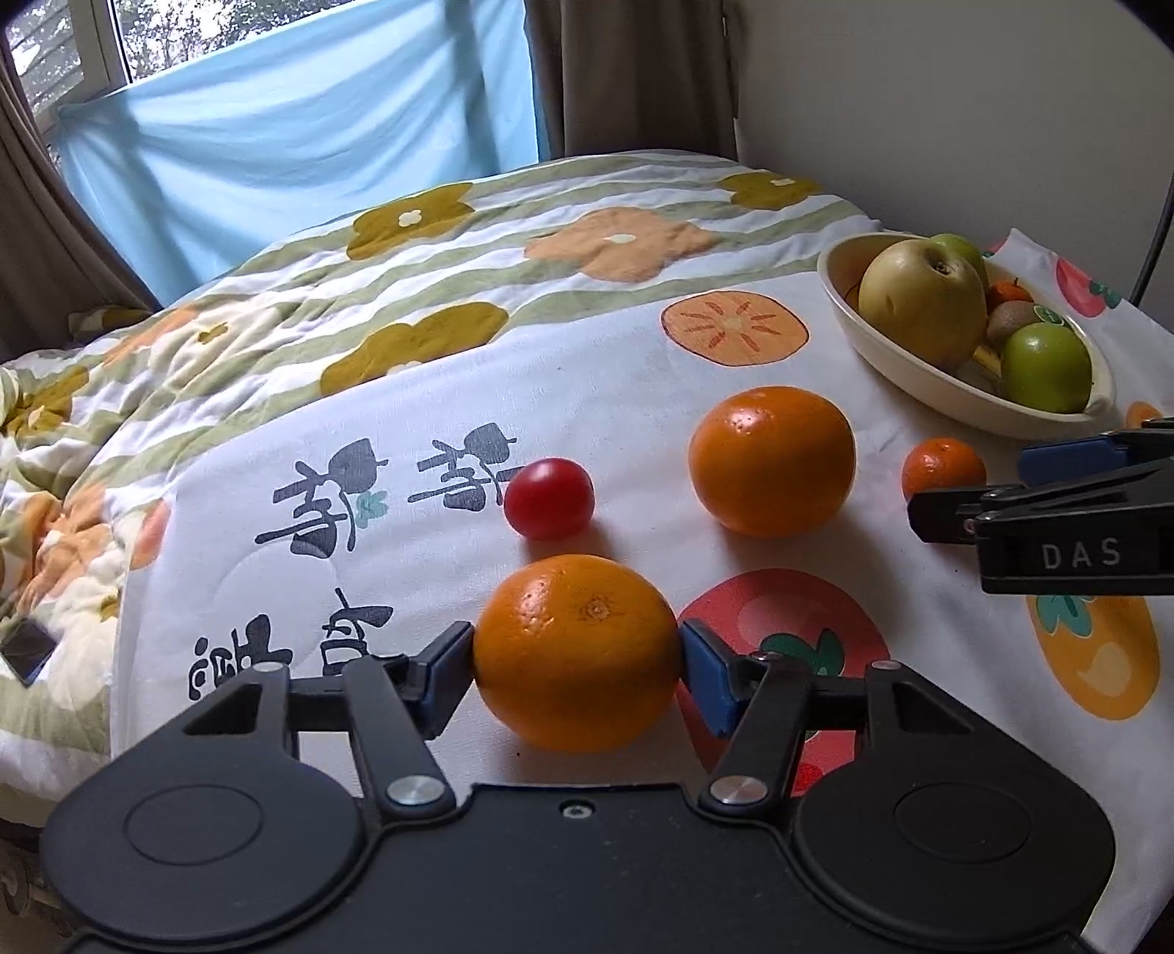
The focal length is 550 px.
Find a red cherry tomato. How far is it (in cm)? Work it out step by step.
Location: (548, 494)
Endpoints: (504, 499), (594, 499)
Apparent size = 594 − 504 = 90 px
Physical size ≈ 3.3 cm
Distance from the camera = focal length × physical size / apparent size = 550 × 3.3 / 90 = 20.2 cm
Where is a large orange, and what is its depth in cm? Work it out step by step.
Location: (577, 643)
Endpoints: (473, 653), (681, 653)
Apparent size = 681 − 473 = 208 px
Physical size ≈ 5.1 cm
Distance from the camera = focal length × physical size / apparent size = 550 × 5.1 / 208 = 13.5 cm
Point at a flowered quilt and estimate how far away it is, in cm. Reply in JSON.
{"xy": [425, 276], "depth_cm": 76.9}
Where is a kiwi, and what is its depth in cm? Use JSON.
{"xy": [1012, 316], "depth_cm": 22.6}
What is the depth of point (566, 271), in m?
0.714
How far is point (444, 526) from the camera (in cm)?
21.7
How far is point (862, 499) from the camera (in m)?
0.203
